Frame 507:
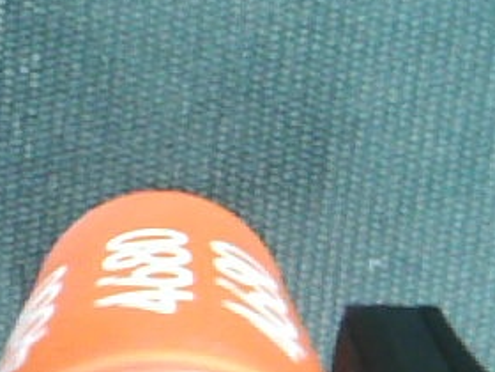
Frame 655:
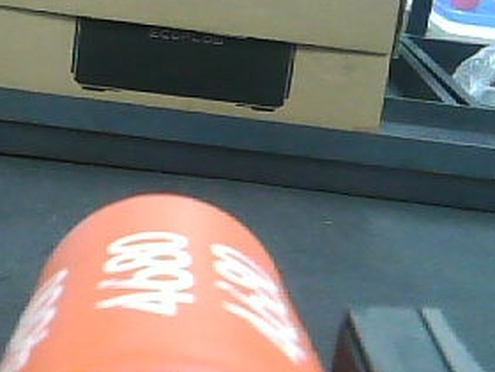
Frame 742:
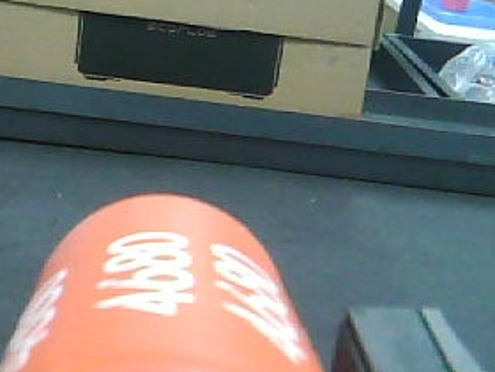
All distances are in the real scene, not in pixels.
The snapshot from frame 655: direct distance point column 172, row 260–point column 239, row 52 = 33.1 in
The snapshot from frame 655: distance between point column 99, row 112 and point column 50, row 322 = 32.7 in
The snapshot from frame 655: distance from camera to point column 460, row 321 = 30.1 in
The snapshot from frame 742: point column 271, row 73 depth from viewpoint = 40.6 in
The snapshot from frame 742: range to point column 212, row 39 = 39.7 in
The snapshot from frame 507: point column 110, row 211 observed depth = 5.3 in
